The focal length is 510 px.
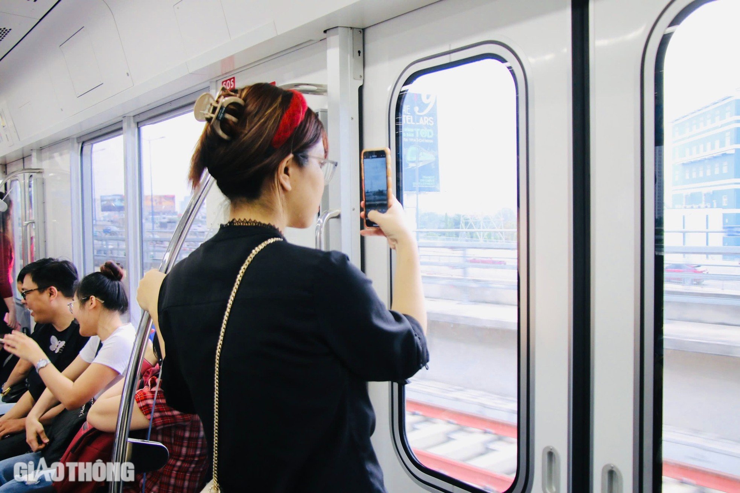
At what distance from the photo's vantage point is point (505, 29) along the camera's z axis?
4.91 feet

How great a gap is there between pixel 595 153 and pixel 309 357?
912 mm

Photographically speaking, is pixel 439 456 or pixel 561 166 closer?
pixel 561 166

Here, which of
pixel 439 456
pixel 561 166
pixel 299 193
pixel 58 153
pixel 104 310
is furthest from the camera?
pixel 58 153

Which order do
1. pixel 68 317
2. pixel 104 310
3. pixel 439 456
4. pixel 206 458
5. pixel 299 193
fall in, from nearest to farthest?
pixel 299 193
pixel 439 456
pixel 206 458
pixel 104 310
pixel 68 317

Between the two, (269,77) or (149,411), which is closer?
(149,411)

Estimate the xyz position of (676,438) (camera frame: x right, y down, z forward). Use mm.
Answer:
(756, 474, 1266)

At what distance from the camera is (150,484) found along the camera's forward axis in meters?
2.07

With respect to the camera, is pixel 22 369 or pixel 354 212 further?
pixel 22 369

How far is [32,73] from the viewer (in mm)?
4477

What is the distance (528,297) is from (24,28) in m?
4.07

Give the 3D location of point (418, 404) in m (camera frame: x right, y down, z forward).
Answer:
(0.18, 0.58, 1.88)

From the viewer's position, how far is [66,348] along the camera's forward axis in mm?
3211

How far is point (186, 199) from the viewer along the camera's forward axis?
363cm

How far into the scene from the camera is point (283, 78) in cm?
228

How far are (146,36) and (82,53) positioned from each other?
1.10 metres

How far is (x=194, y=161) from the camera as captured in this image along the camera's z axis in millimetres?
1113

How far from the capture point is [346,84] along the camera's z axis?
1895mm

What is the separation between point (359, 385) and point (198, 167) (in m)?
0.57

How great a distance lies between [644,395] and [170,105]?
10.3 feet

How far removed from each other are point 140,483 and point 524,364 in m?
1.65

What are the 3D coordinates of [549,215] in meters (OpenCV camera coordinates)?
(0.49, -0.08, 1.40)

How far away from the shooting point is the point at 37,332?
3.54 metres
